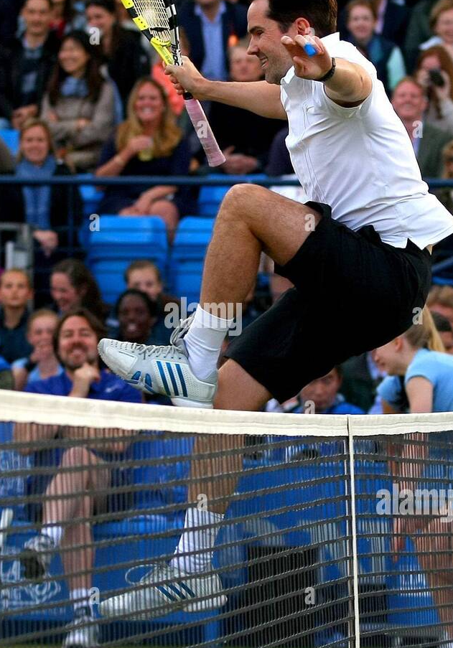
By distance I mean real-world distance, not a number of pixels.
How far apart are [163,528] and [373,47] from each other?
332 inches

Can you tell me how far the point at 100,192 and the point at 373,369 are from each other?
2.62 m

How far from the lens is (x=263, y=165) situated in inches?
487

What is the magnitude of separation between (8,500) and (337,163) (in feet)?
7.85

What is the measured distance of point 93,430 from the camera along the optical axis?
183 inches

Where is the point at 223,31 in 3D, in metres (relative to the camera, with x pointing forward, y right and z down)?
(12.99, -0.02, -2.35)

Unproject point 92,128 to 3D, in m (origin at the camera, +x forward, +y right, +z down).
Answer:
(12.43, -1.04, -1.51)

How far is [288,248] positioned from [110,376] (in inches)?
169

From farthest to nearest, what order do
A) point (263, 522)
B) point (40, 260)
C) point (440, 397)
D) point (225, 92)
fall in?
point (40, 260)
point (440, 397)
point (225, 92)
point (263, 522)

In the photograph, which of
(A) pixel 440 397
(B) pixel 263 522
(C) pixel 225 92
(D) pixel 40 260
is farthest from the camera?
(D) pixel 40 260

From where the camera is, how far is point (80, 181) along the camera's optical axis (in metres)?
11.0

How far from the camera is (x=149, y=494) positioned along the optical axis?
4931 millimetres

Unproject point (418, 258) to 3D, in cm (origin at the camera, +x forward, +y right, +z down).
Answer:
(619, 74, -25)

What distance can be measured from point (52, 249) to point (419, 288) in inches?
223

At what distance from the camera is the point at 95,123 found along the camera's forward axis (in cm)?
1243

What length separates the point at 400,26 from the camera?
1337 centimetres

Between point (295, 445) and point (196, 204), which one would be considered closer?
point (295, 445)

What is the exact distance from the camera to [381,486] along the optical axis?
6.27m

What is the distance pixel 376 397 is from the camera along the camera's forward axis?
10.6m

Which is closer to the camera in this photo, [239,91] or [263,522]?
[263,522]

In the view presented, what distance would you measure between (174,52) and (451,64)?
6.04 meters

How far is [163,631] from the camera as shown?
484 cm

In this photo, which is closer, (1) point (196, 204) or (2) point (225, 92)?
(2) point (225, 92)
